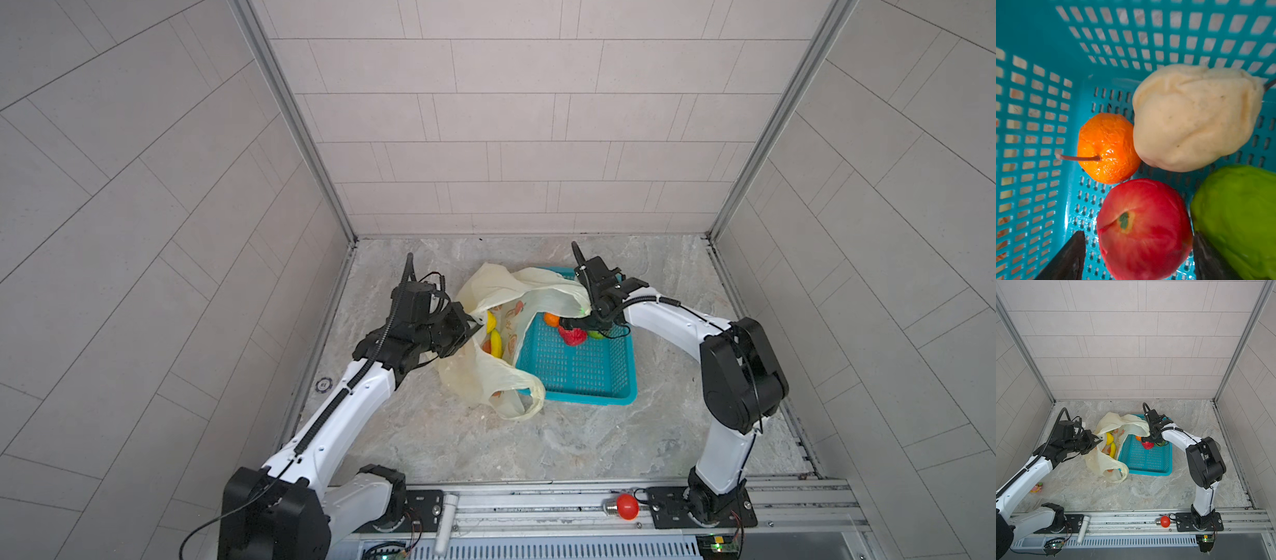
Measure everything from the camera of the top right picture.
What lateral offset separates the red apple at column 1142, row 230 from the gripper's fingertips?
Right: 0.2 cm

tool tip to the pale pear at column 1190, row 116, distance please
About 7.3 cm

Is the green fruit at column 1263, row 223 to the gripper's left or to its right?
Right

